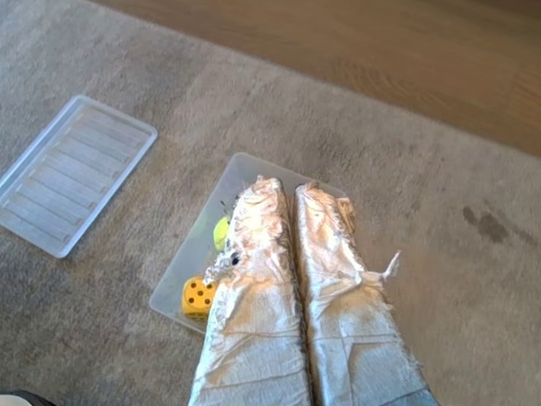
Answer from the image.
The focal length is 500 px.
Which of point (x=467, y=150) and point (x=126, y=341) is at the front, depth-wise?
That's point (x=126, y=341).

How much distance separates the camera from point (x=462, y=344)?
About 68.4 centimetres.

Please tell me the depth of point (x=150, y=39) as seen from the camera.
It's about 96.7 centimetres away.

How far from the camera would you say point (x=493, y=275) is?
It's roughly 73.2 centimetres from the lens.

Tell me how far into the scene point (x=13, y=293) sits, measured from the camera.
It's 71.8 centimetres away.

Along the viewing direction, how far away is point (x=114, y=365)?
It's roughly 66.8 centimetres from the lens.

